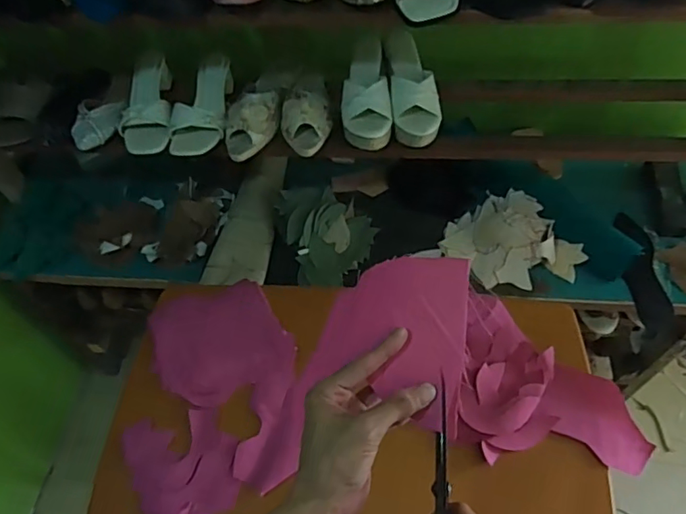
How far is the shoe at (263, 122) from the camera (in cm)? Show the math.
Edge pixels: (268, 73), (240, 162)
True size across the view: about 16.6 cm
Size in the image = sqrt((268 - 240)^2 + (162 - 73)^2) = 93 px
Focal length: about 530 px
Distance from the camera = focal length * true size / size in the image = 530 * 16.6 / 93 = 94.6 cm
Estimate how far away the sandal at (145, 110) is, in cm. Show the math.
Edge pixels: (148, 53), (143, 155)
True size across the view: about 18.8 cm
Size in the image = sqrt((148 - 143)^2 + (155 - 53)^2) = 102 px
Distance from the camera = focal length * true size / size in the image = 530 * 18.8 / 102 = 97.7 cm
